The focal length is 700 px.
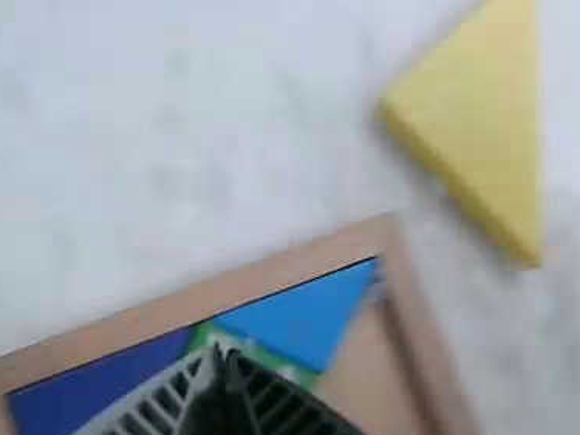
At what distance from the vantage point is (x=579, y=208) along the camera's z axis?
22.5 centimetres

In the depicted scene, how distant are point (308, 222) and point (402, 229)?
0.094ft

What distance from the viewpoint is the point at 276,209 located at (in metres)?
0.208

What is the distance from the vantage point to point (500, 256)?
22.0cm

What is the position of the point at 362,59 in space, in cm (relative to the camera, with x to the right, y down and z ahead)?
(2.2, -4.8, 21.9)

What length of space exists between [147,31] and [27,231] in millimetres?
69

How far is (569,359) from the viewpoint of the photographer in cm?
21.6

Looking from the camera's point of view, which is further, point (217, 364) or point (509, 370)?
point (509, 370)

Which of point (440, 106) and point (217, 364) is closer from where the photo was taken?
point (217, 364)

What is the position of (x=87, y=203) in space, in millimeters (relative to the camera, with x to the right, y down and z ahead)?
(-59, -4, 200)

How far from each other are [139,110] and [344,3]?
71 mm

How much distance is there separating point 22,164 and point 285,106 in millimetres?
79

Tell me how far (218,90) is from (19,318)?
0.087 meters

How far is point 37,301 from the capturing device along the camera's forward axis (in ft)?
0.637

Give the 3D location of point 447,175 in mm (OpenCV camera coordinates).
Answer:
(47, -12, 216)

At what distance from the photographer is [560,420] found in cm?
21.2

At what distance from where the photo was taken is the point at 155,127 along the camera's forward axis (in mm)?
207

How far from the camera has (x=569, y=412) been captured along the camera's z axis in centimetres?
21.3

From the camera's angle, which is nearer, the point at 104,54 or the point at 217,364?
the point at 217,364

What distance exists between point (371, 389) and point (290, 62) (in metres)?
0.099

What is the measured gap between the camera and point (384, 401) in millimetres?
199
